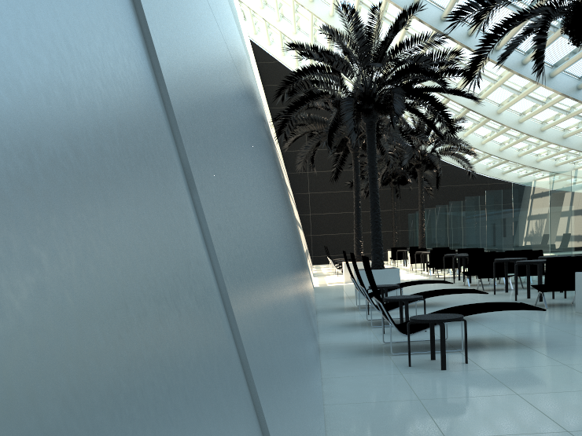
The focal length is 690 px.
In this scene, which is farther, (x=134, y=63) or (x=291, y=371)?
(x=291, y=371)

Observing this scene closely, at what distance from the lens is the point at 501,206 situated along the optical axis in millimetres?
21260

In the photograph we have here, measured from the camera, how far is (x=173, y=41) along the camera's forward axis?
2447mm

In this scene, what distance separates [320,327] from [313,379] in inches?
221

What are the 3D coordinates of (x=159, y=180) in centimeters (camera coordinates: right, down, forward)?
(-29, -8, 155)

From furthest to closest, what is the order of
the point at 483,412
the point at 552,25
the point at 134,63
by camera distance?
the point at 552,25 > the point at 483,412 > the point at 134,63

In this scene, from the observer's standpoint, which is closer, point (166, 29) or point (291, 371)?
point (166, 29)

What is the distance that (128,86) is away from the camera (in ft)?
5.02

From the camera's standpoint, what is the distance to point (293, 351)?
3.86m

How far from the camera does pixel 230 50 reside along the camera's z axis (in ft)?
24.4

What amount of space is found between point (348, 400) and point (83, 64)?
4847 millimetres

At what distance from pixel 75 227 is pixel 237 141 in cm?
345

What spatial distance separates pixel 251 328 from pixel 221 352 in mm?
564

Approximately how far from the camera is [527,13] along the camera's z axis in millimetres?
11290

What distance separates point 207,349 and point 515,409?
13.6 ft

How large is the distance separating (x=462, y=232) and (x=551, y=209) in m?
11.4

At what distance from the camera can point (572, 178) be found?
15560 millimetres

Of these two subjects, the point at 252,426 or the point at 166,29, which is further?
the point at 166,29

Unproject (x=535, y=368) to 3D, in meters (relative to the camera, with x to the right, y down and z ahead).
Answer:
(2.41, 1.46, 6.52)

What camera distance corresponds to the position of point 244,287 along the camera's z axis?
2.36 metres

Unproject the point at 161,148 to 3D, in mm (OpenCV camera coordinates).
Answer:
(-307, -160, 1698)

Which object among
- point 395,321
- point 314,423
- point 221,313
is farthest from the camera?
point 395,321

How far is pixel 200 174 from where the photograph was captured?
2.10m
